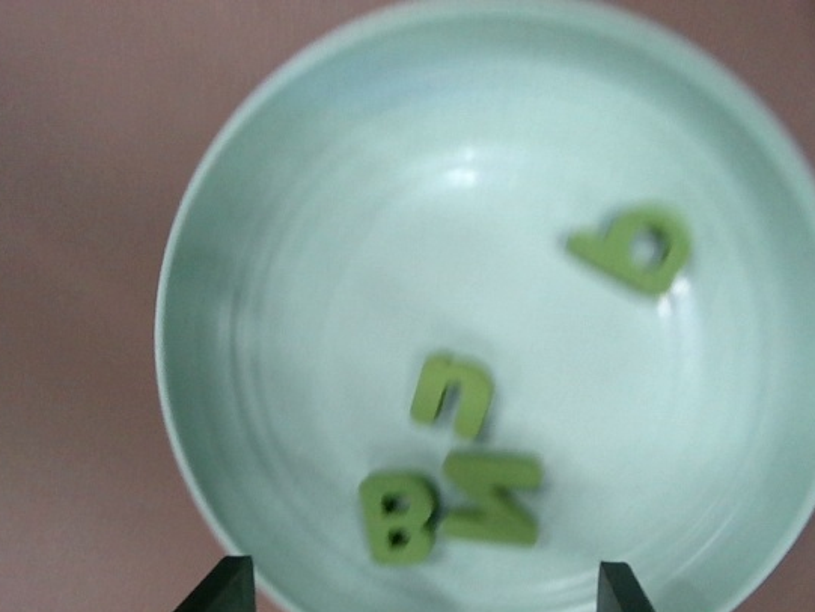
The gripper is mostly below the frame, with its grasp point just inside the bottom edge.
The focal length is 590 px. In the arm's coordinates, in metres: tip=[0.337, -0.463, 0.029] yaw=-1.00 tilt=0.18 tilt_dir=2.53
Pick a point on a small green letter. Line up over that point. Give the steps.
Small green letter: at (396, 501)
Going straight down, the gripper lands at: (447, 543)
Error right in the picture ~ -0.016 m
Error up in the picture ~ 0.014 m
Picture right, in the arm's axes = (cos(yaw), sin(yaw)) = (cos(-1.00), sin(-1.00)) = (0.540, -0.841)
Picture up, in the arm's axes = (-sin(yaw), cos(yaw)) = (0.841, 0.540)
Move = error right * picture right + error up * picture up = -0.016 * (0.540, -0.841) + 0.014 * (0.841, 0.540) = (0.003, 0.021) m
New position = tip + move = (0.337, -0.463) + (0.003, 0.021) = (0.340, -0.442) m
Length of the move = sqrt(0.003**2 + 0.021**2) = 0.021 m
Lined up already (within 0.02 m)? 0.021 >= 0.02, so no
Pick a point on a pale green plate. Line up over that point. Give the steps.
Pale green plate: at (380, 211)
Going straight down, the gripper lands at: (447, 543)
Error right in the picture ~ -0.017 m
Error up in the picture ~ 0.106 m
Picture right, in the arm's axes = (cos(yaw), sin(yaw)) = (cos(-1.00), sin(-1.00)) = (0.540, -0.841)
Picture up, in the arm's axes = (-sin(yaw), cos(yaw)) = (0.841, 0.540)
Move = error right * picture right + error up * picture up = -0.017 * (0.540, -0.841) + 0.106 * (0.841, 0.540) = (0.080, 0.072) m
New position = tip + move = (0.337, -0.463) + (0.080, 0.072) = (0.417, -0.391) m
Length of the move = sqrt(0.080**2 + 0.072**2) = 0.108 m
Lined up already (within 0.02 m)? 0.108 >= 0.02, so no
